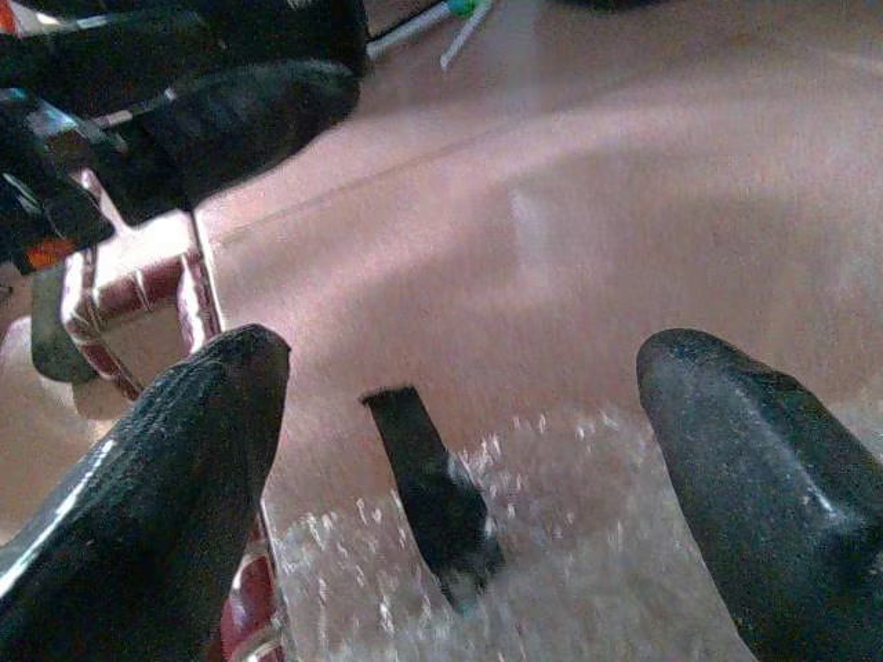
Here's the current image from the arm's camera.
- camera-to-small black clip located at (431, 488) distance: 128 millimeters.
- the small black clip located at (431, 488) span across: 17 millimeters.
